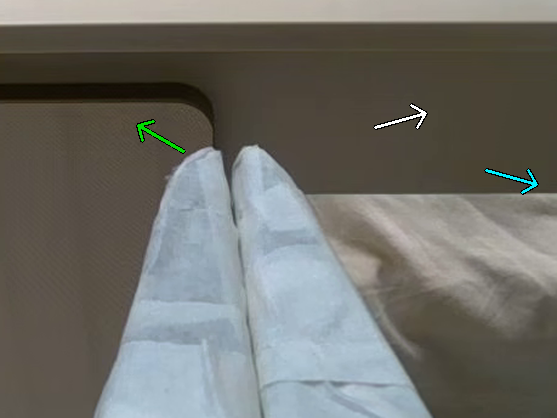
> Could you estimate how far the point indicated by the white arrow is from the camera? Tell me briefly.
Depth: 38.6 cm.
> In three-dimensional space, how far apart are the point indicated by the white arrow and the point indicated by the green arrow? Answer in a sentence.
I get 13.6 cm.
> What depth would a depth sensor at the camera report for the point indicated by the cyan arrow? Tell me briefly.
About 43.0 cm.
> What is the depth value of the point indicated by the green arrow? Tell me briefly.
Roughly 35.8 cm.
